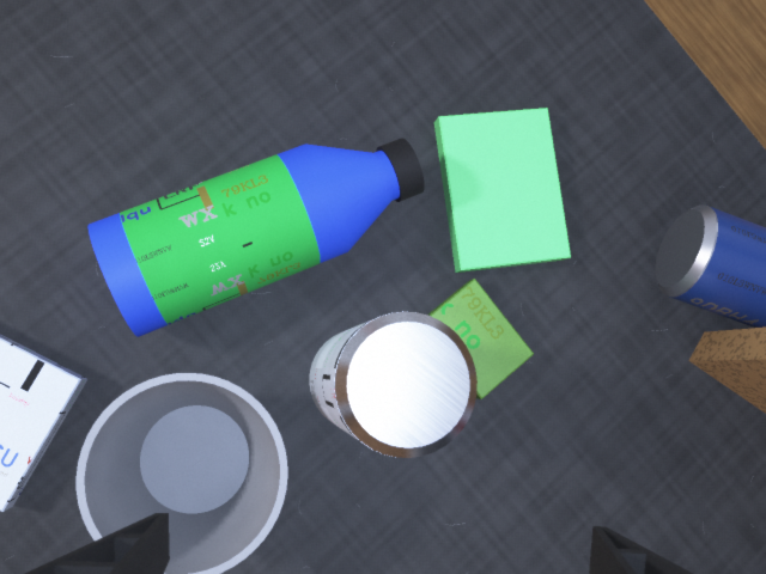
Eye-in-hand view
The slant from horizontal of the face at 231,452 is 0°.
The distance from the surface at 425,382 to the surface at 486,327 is 13.9 cm.
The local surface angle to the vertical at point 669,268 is 0°.
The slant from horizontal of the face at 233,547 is 81°.
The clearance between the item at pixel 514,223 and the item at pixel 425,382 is 5.2 cm.
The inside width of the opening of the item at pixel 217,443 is 8.1 cm.
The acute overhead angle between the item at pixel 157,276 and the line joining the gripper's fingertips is 25°.
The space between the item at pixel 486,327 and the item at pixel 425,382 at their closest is 1.7 cm.
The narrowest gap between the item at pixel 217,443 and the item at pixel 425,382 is 2.2 cm.
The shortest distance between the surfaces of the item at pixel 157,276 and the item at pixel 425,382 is 3.6 cm.
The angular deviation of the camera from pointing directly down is 11°.
